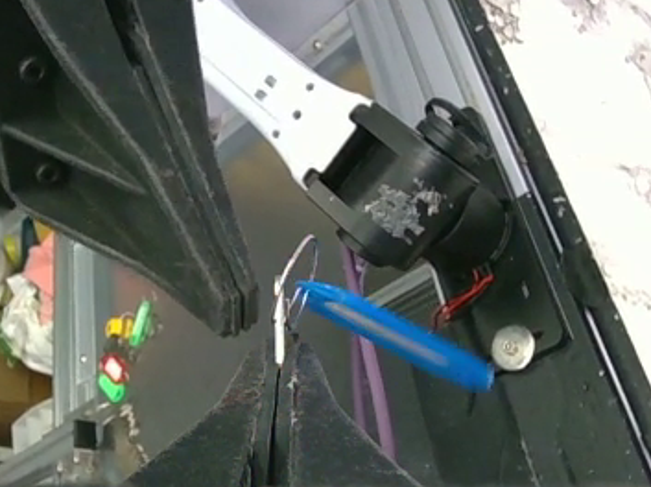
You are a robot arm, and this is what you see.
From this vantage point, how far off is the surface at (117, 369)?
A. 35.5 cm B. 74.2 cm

B

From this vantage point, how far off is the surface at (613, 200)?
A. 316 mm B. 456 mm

B

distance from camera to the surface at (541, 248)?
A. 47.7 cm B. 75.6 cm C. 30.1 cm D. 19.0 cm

A

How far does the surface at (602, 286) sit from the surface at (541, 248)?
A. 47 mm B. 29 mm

A

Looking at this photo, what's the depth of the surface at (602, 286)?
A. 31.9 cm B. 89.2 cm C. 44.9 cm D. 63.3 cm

C

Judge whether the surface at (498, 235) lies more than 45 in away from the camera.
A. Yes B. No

B

